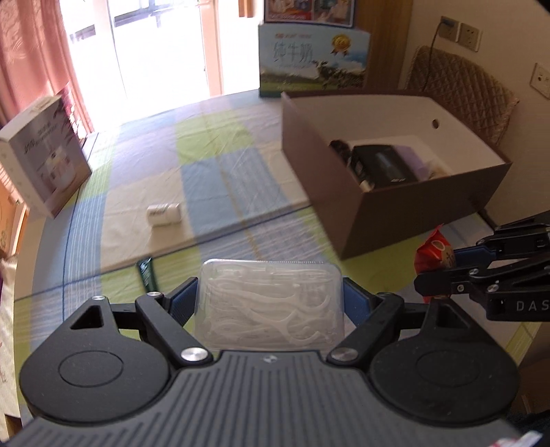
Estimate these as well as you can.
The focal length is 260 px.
How far away does the milk carton at <313, 62> sit from the point where this was shot?
0.531 meters.

Do you think the spot at pixel <415, 379> or the white pill bottle at <164, 214> is closer to the camera?
The spot at pixel <415, 379>.

Need to know if the spot at pixel <97, 317> is further from the camera than the green tube at <147, 273>. Write 1 for yes and 0 for no.
0

distance from camera to the open brown cardboard box at <309, 165>?
0.332 meters.

Could you estimate how far the spot at pixel <237, 116> is from the camera?
0.548 meters.

Okay, how far behind the spot at pixel <413, 290> does the spot at pixel <126, 105> sit?
1.058 meters.

